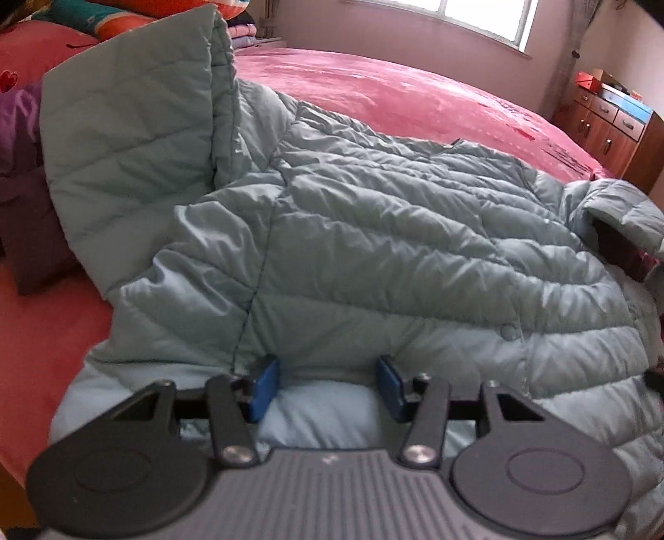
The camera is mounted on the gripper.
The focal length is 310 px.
**Question:** Tell me whether point (137, 406) is closer to the camera than point (447, 340).
**Answer:** Yes.

**Question:** Estimate the camera's range to point (499, 371). Roughly is fine.
**Answer:** 14 centimetres.

**Question:** Tell me how far into the scene point (174, 290) sits, measured from the camera. Roughly is fine.
**Answer:** 13 centimetres.

